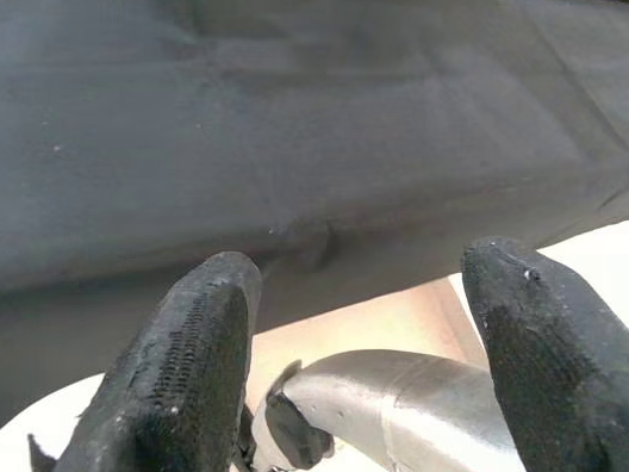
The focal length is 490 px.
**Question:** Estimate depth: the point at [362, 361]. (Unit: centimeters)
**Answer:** 43.5 cm

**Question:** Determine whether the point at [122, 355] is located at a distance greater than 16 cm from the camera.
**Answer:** no

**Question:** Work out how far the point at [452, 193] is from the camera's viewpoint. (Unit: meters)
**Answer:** 0.255 m

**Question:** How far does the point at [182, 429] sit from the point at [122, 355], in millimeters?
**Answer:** 16 mm

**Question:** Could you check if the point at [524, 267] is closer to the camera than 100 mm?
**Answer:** yes

